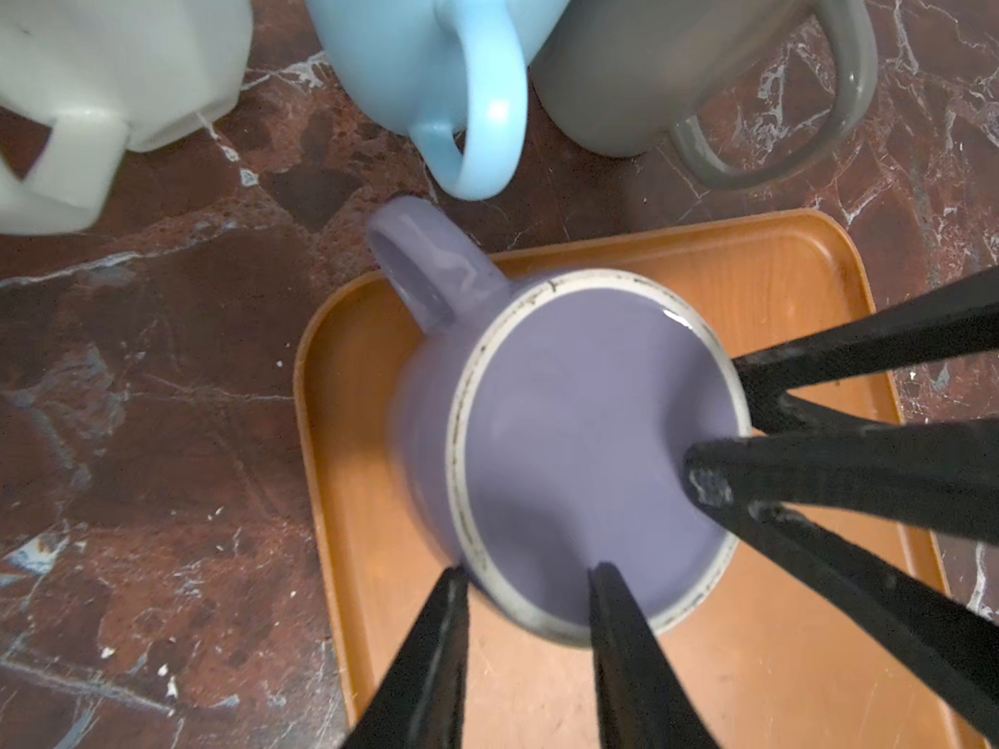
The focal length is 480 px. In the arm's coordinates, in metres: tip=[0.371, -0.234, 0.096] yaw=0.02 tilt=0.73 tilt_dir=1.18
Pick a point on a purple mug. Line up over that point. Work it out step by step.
Purple mug: pixel (574, 441)
Going straight down, the gripper lands at: (526, 597)
Error right in the image: about 0.011 m
Error up in the image: about 0.028 m
Image right, in the arm's axes = (cos(yaw), sin(yaw)) = (cos(0.02), sin(0.02)) = (1.000, 0.020)
Image up, in the arm's axes = (-sin(yaw), cos(yaw)) = (-0.020, 1.000)
Move = error right * image right + error up * image up = 0.011 * (1.000, 0.020) + 0.028 * (-0.020, 1.000) = (0.010, 0.028) m
Target = tip + move = (0.371, -0.234) + (0.010, 0.028) = (0.381, -0.206) m
Distance to move = sqrt(0.010^2 + 0.028^2) = 0.030 m
Lined up before the move (within 0.02 m)? 0.030 >= 0.02, so no
